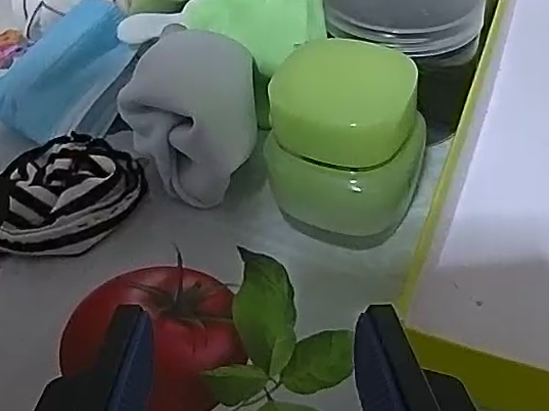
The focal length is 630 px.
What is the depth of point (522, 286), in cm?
20.5
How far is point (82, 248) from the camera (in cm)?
24.7
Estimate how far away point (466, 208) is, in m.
0.234
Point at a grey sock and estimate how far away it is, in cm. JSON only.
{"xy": [187, 99], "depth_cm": 22.6}
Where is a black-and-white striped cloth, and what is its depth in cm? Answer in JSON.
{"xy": [74, 186], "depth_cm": 24.4}
